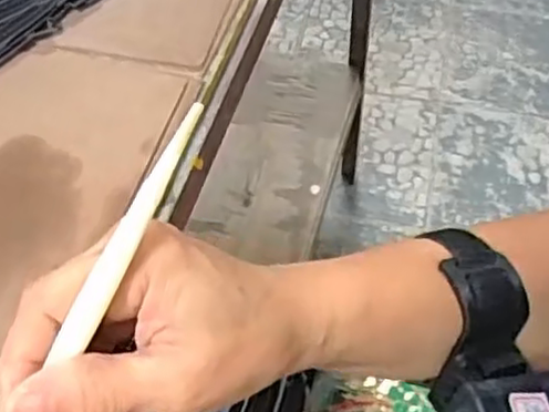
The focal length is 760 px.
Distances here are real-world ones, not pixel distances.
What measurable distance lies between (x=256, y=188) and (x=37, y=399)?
2.523ft

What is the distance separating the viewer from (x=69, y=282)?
9.90 inches

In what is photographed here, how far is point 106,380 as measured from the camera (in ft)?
0.81

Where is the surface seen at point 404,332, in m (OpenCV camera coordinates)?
(0.053, 0.052, 0.322)

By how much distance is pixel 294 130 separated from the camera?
105.8 cm

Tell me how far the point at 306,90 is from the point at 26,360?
89.0 centimetres

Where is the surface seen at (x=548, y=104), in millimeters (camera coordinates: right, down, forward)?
(491, -184, 1386)

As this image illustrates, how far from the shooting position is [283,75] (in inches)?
43.89

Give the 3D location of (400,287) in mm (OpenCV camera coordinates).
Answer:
(53, 34, 327)

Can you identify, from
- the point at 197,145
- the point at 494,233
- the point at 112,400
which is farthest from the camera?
the point at 197,145

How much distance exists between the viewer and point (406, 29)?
1518 millimetres

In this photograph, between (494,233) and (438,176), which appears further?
(438,176)

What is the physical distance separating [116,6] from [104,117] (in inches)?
3.80

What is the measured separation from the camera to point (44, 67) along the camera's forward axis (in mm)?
428

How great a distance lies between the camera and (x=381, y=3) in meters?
1.56

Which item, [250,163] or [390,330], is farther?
[250,163]

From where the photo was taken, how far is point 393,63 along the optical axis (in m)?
1.47

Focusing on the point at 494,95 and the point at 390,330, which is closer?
the point at 390,330

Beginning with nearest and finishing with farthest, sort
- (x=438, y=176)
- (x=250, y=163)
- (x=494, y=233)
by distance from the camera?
1. (x=494, y=233)
2. (x=250, y=163)
3. (x=438, y=176)

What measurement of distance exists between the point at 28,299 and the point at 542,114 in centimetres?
127.1

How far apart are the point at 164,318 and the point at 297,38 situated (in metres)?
1.31

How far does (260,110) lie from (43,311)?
33.32 inches

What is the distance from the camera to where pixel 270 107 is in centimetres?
107.9
